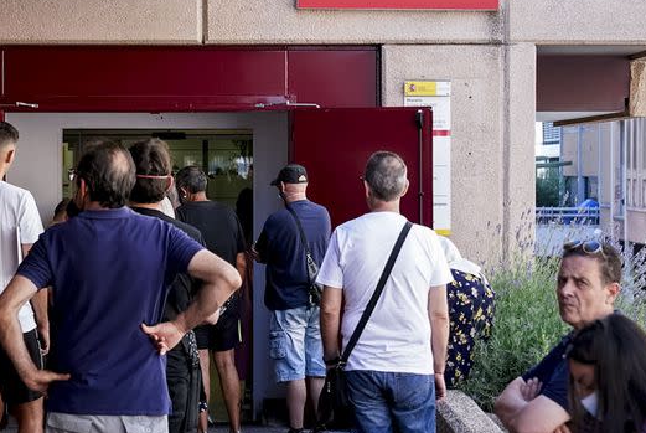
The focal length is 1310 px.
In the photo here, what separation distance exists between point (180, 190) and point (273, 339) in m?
1.27

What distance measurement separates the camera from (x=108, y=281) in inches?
176

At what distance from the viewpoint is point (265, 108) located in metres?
9.84

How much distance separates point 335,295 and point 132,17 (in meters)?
4.34

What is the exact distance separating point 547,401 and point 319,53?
21.0ft

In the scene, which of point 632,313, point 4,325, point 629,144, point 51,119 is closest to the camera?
point 4,325

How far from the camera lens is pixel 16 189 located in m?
6.57

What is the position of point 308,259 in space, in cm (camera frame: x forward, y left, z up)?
(872, 10, -29)

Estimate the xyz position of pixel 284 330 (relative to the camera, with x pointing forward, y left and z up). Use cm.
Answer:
(889, 26, -77)

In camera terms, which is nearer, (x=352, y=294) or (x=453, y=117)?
(x=352, y=294)

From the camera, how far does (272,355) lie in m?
8.95

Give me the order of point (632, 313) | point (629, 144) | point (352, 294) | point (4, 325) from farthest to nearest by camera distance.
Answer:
1. point (629, 144)
2. point (632, 313)
3. point (352, 294)
4. point (4, 325)

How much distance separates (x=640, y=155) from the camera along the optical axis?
6198cm

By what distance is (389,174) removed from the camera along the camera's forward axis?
6079 millimetres

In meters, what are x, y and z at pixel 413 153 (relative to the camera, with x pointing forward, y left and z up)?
(9.65, -0.67, 0.47)

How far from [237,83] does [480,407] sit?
11.0ft

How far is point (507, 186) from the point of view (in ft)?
33.2

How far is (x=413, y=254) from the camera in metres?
6.01

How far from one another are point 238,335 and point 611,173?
60.9 m

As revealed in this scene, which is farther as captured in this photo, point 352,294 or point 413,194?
point 413,194

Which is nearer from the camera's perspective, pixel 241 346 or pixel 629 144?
pixel 241 346

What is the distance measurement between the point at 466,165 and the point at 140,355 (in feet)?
19.3

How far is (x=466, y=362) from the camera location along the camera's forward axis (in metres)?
7.94
